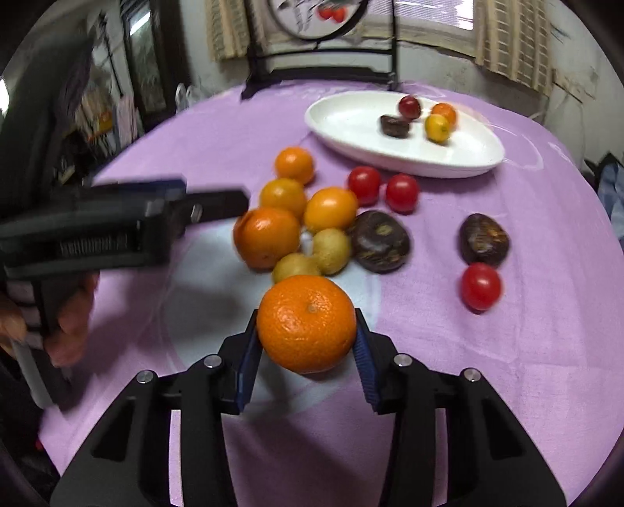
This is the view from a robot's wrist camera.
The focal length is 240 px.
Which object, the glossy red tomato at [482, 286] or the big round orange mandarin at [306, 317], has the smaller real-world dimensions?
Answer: The glossy red tomato.
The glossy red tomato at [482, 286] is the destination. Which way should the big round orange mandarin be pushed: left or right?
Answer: Right.
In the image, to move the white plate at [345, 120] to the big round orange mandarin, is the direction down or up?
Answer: Down.
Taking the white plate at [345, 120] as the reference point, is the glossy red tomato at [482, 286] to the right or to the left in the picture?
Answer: Right.
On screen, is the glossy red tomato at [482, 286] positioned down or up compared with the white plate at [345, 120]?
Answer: Down.
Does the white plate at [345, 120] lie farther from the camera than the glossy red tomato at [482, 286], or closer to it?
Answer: Farther.
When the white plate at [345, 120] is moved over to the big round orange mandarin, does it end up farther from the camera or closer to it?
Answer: Closer.
